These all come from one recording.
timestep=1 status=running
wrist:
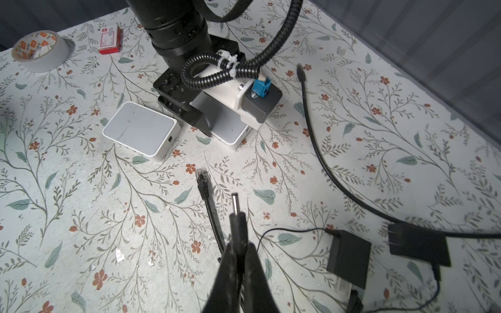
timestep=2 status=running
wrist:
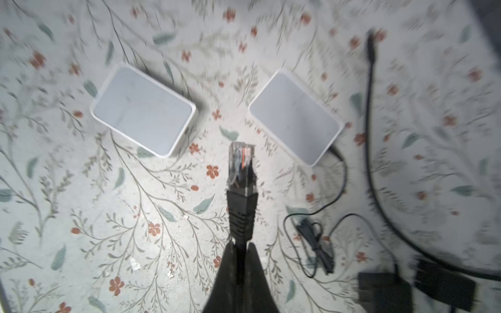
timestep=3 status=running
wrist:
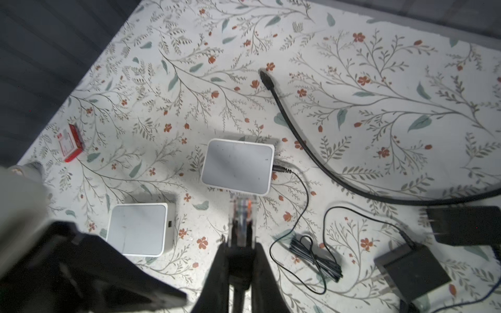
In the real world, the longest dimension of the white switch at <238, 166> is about 10.4 centimeters.
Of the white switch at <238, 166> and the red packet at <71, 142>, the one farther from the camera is the red packet.
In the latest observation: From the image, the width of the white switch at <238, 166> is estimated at 7.0 centimeters.
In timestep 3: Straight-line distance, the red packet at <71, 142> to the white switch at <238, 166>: 35.8 centimeters.
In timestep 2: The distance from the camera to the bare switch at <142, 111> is 20.3 centimeters.
